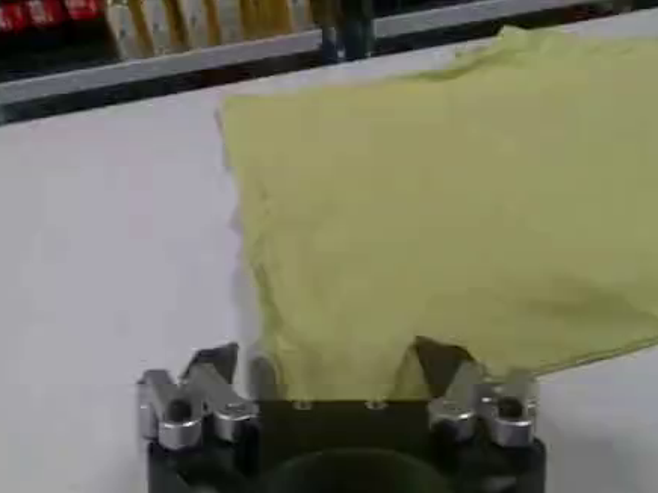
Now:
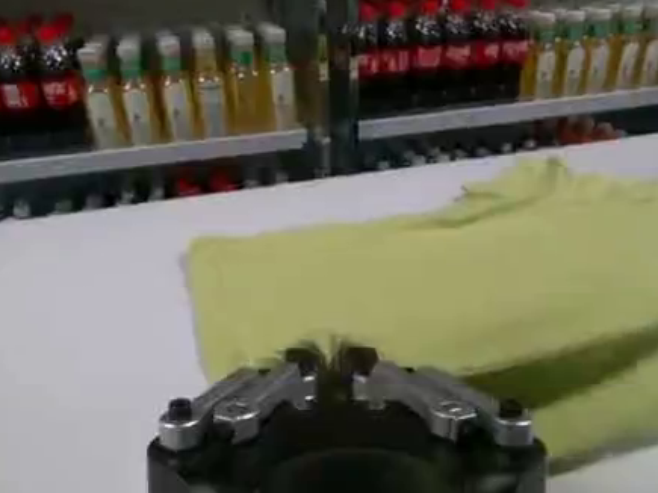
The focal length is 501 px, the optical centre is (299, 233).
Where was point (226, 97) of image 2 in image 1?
[240, 1]
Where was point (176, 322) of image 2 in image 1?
[191, 181]
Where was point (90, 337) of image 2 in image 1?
[122, 194]
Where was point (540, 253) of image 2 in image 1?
[515, 115]
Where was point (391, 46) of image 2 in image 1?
out of view
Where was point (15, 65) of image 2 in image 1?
out of view
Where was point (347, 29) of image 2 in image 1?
out of view
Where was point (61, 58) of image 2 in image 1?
out of view
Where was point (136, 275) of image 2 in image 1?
[158, 150]
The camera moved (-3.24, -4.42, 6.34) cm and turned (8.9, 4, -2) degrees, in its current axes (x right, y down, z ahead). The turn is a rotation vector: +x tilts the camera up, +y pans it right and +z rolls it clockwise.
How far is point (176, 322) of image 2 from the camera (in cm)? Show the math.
Same point in image 1: (191, 181)
Lens distortion: small
Corrected for the turn = (191, 181) rotated by (-8.9, -4, 2) degrees = (155, 254)
Shift in y = 254 − 322 = -68 px
Pixels from centre = 254 − 233 = 21 px
Depth = (focal length × move down − pixels from centre × move ahead) ÷ shift = (501 × (-4.42) − 21 × 6.34) ÷ (-68) = (-2214.42 − 133.14) ÷ (-68) = -2347.56 ÷ (-68) = 34.5 cm
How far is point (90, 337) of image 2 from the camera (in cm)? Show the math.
Same point in image 1: (122, 194)
Lens distortion: small
Corrected for the turn = (122, 194) rotated by (-8.9, -4, 2) degrees = (82, 265)
Shift in y = 265 − 337 = -72 px
Pixels from centre = 265 − 233 = 32 px
Depth = (focal length × move down − pixels from centre × move ahead) ÷ shift = (501 × (-4.42) − 32 × 6.34) ÷ (-72) = (-2214.42 − 202.88) ÷ (-72) = -2417.3 ÷ (-72) = 33.6 cm
